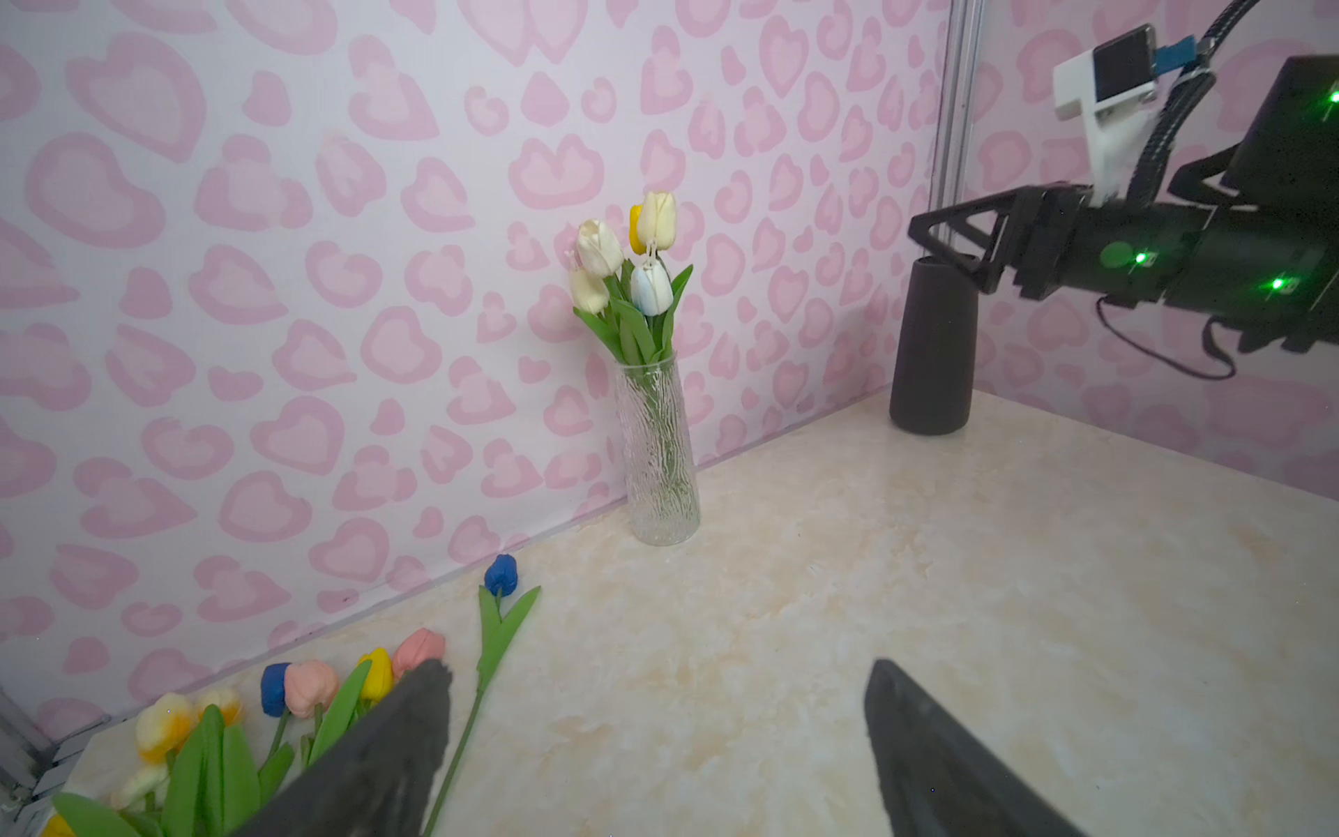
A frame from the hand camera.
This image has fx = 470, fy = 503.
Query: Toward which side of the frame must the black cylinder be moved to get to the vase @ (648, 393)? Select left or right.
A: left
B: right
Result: A
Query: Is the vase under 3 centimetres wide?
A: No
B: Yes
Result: A
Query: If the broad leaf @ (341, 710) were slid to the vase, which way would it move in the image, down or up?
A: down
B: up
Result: B
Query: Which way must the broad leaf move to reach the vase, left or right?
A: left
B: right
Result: B
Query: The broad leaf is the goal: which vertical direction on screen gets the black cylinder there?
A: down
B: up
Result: A
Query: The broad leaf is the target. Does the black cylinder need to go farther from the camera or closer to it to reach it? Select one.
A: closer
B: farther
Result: A
